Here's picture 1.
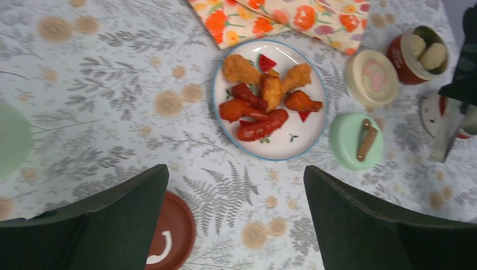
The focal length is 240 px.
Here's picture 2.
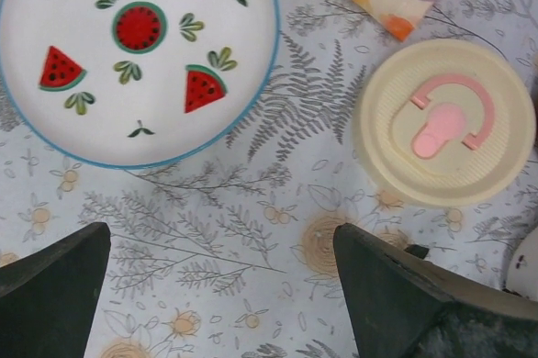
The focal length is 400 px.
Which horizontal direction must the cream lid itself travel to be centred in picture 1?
left
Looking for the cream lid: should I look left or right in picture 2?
right
